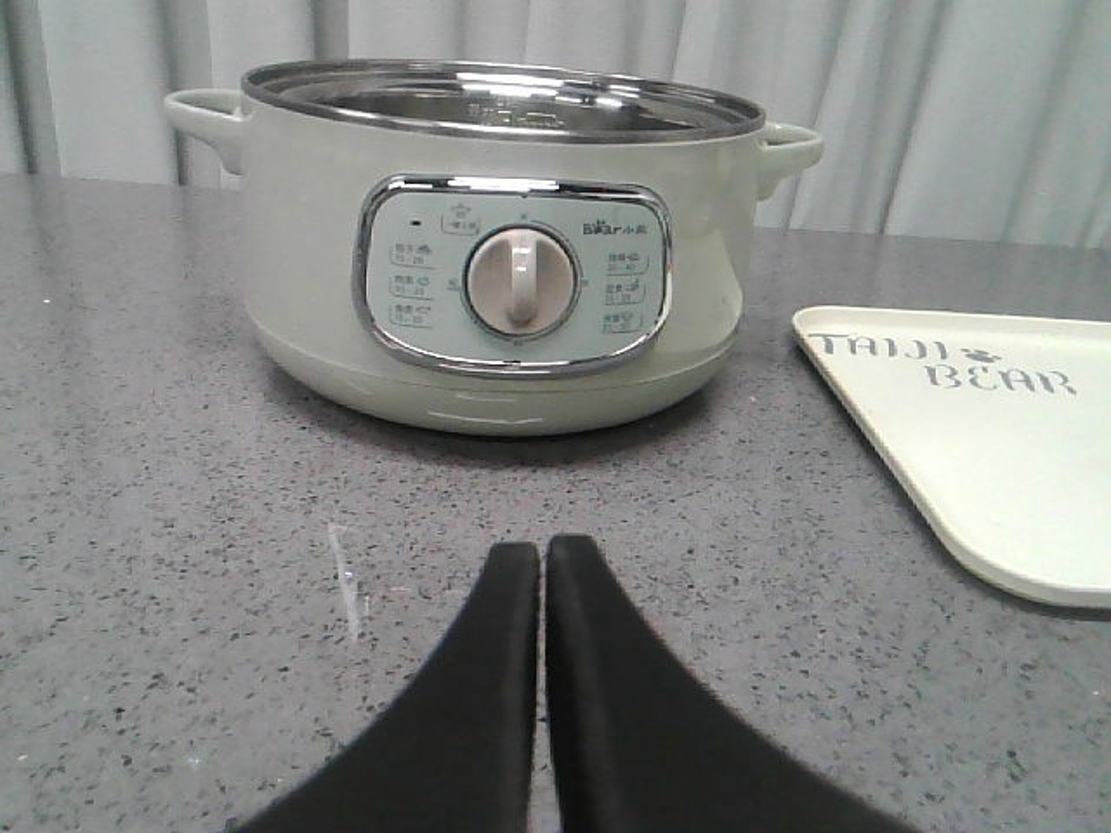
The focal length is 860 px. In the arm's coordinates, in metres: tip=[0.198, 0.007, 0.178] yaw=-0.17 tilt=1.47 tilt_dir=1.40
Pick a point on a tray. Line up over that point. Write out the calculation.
Tray: at (985, 408)
Going straight down, the gripper lands: below the picture
Offset right in the picture ≈ 0.237 m
Offset up in the picture ≈ 0.283 m
Picture right, in the arm's axes = (cos(yaw), sin(yaw)) = (cos(-0.17), sin(-0.17)) = (0.986, -0.169)
Picture up, in the arm's axes = (-sin(yaw), cos(yaw)) = (0.169, 0.986)
Move = offset right · picture right + offset up · picture up = 0.237 · (0.986, -0.169) + 0.283 · (0.169, 0.986) = (0.282, 0.239) m
Target = tip + move = (0.198, 0.007) + (0.282, 0.239) = (0.480, 0.246) m
Distance to move = √(0.282² + 0.239²) = 0.370 m
Lined up before moving (within 0.02 m)? 0.370 ≥ 0.02, so no
